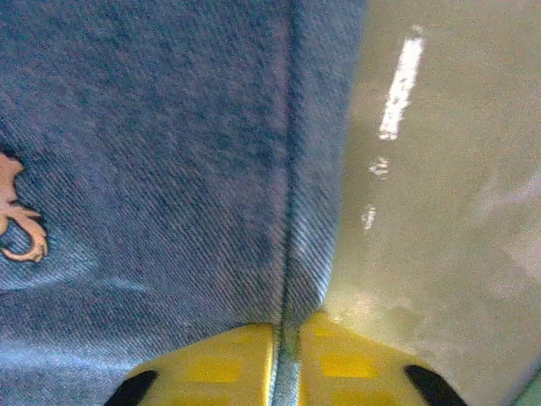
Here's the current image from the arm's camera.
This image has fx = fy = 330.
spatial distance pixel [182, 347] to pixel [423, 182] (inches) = 3.1
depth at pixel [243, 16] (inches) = 2.8
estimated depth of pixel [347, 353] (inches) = 2.8
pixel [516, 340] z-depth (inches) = 4.1
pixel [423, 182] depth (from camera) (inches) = 3.3
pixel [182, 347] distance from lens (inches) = 3.7
